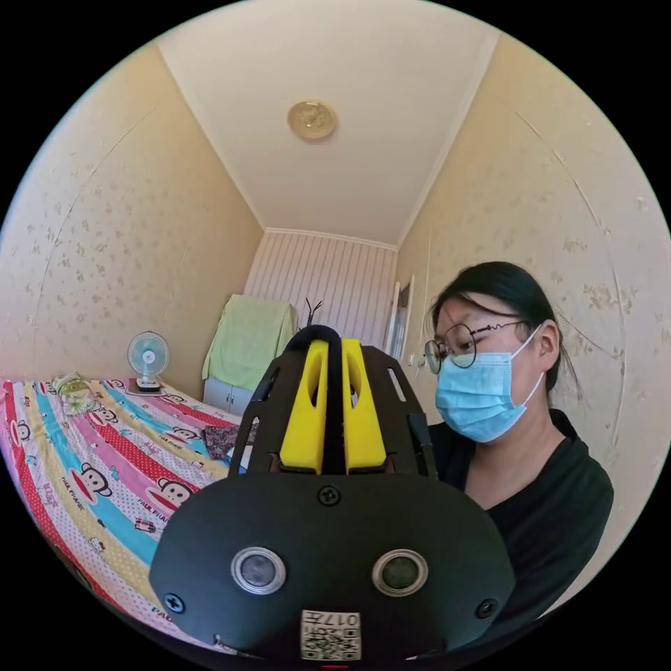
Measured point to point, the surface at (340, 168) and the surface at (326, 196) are 0.45m apart.
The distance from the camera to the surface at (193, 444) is 0.77m.
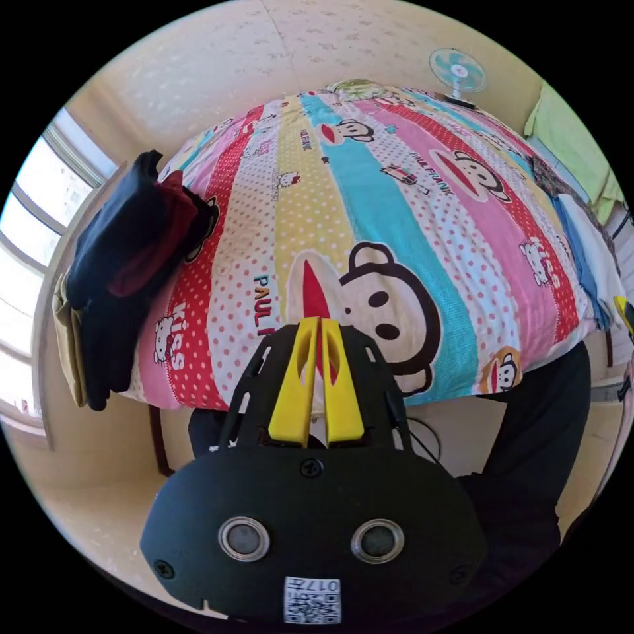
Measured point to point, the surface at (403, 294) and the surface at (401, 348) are 0.05m apart.
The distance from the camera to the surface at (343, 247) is 0.21m.
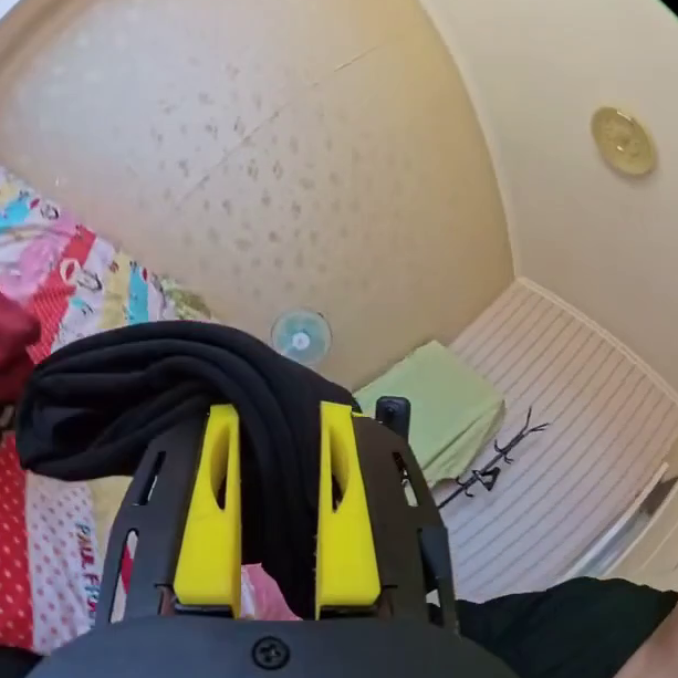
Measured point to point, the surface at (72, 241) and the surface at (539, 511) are 3.15m apart.
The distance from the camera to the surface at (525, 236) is 2.52m.
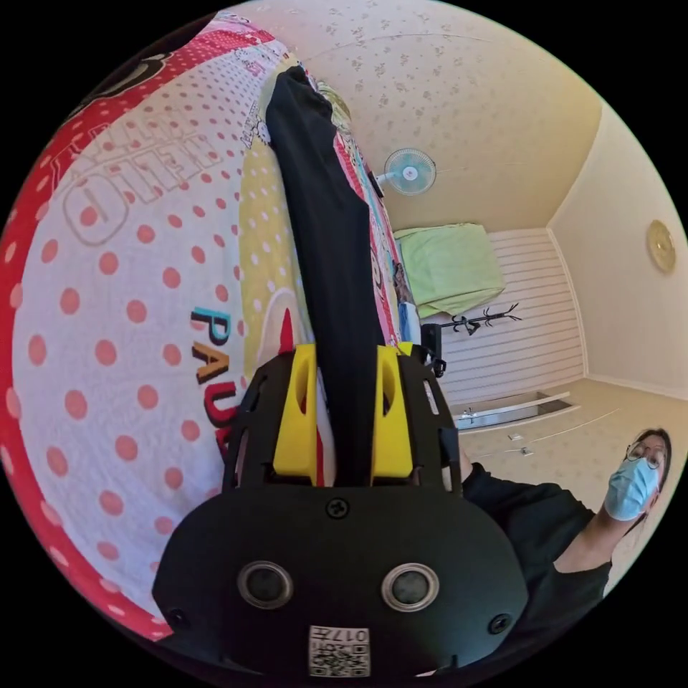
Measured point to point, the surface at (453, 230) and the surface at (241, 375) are 2.52m apart.
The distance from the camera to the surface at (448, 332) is 2.22m.
